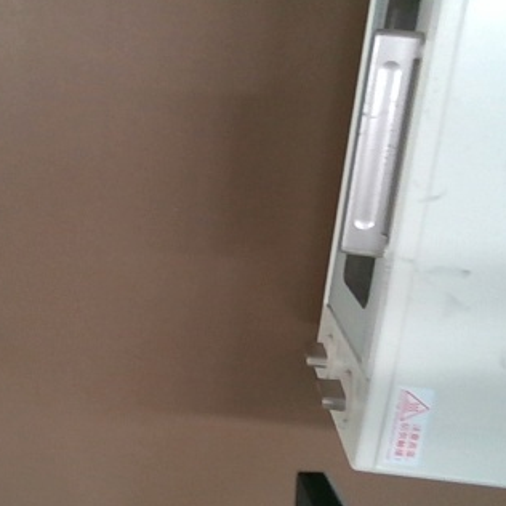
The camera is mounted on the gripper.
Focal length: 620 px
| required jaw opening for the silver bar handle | 0.026 m |
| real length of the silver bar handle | 0.131 m |
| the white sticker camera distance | 0.385 m |
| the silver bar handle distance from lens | 0.353 m |
